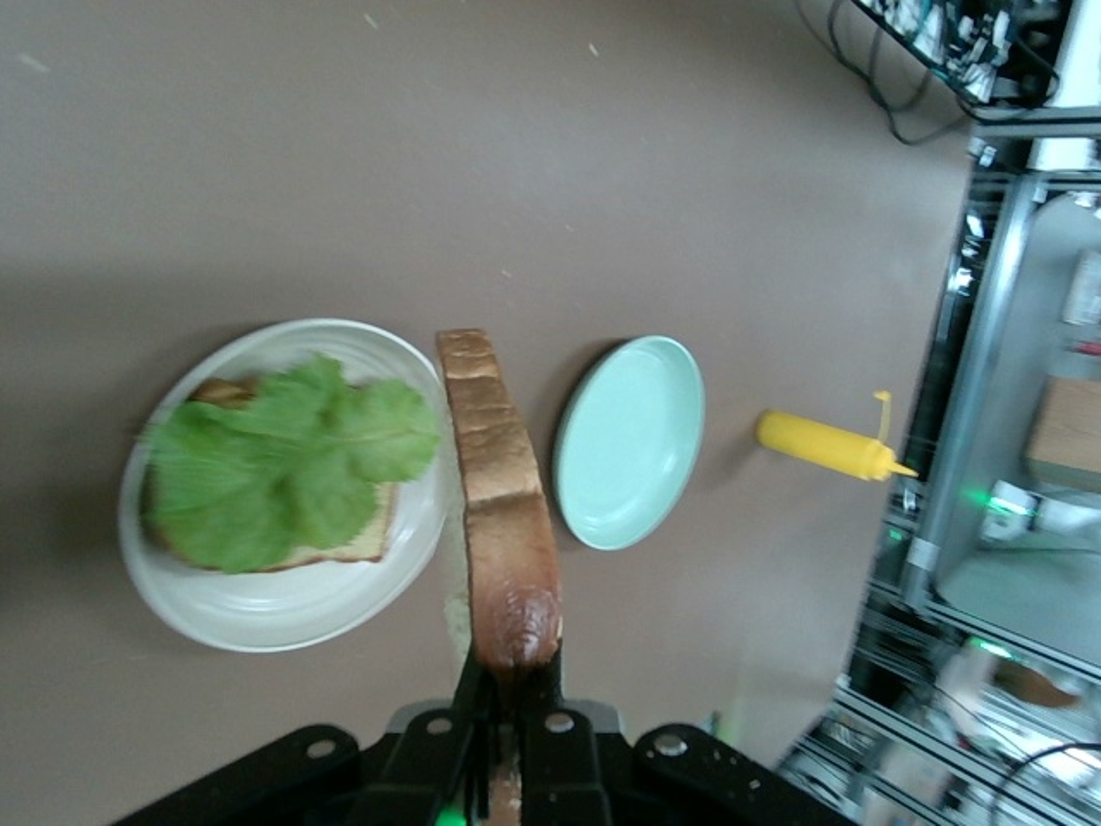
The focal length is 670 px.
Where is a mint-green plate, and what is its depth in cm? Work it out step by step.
Position in the image: (632, 441)
Edge pixels: (592, 547), (663, 335)
Apparent size = sqrt((663 - 592)**2 + (547 - 335)**2) = 224 px
Real size ~ 20.0 cm
Distance = focal length * real size / apparent size = 670 * 20.0 / 224 = 59.8 cm
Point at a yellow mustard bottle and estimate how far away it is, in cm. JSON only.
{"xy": [828, 444], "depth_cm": 76.6}
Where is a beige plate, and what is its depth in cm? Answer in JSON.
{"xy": [274, 610], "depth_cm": 39.7}
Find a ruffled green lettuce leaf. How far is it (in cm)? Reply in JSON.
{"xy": [284, 455], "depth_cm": 35.3}
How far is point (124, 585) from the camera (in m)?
0.344
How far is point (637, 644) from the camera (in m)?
0.755
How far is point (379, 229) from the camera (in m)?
0.396
